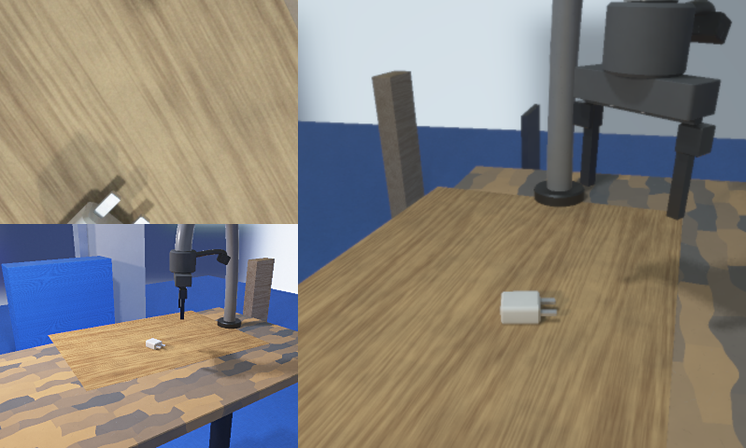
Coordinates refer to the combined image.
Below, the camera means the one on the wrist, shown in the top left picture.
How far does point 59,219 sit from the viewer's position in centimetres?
32.7

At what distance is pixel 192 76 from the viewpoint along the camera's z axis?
286mm

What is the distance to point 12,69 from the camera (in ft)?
0.973

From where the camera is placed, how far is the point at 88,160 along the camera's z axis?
311mm

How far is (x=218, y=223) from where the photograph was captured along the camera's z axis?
316mm

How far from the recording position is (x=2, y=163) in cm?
31.8

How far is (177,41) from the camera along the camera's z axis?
0.921ft

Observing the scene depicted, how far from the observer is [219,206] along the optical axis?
0.312 m
